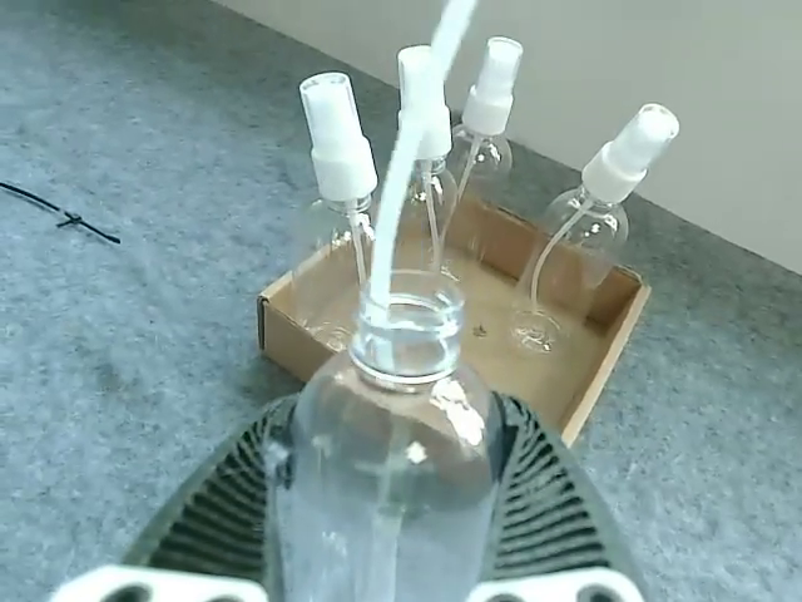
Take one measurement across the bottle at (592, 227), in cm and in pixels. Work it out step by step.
True size ~ 4.0 cm
Edge pixels: (548, 207), (624, 242)
Size in pixels = sqrt((624 - 548)**2 + (242 - 207)**2) = 84 px
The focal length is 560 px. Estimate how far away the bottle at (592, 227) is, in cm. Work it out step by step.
Depth = focal length * true size / size in pixels = 560 * 4.0 / 84 = 26.7 cm
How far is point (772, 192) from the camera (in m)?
0.413
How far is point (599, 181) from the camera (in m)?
0.249
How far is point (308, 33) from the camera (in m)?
0.560
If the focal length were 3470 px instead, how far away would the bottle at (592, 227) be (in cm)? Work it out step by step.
Depth = focal length * true size / size in pixels = 3470 * 4.0 / 84 = 165.2 cm
